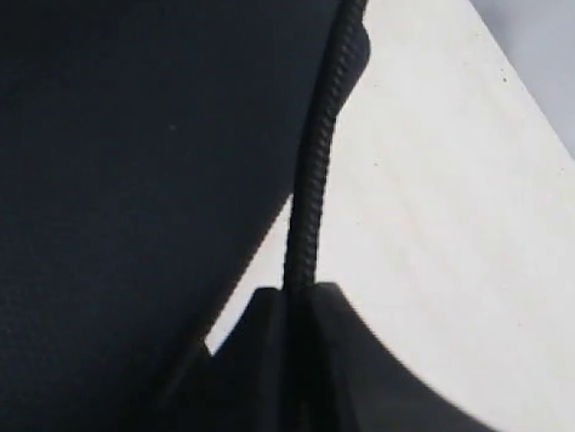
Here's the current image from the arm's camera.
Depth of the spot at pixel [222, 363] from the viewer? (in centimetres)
9.0 centimetres
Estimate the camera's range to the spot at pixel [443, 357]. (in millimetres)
261 millimetres
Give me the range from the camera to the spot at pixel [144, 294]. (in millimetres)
125 millimetres
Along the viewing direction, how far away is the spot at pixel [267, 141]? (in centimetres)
15.9 centimetres
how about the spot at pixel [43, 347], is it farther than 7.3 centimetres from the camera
yep
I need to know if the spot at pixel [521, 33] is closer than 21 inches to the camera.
yep
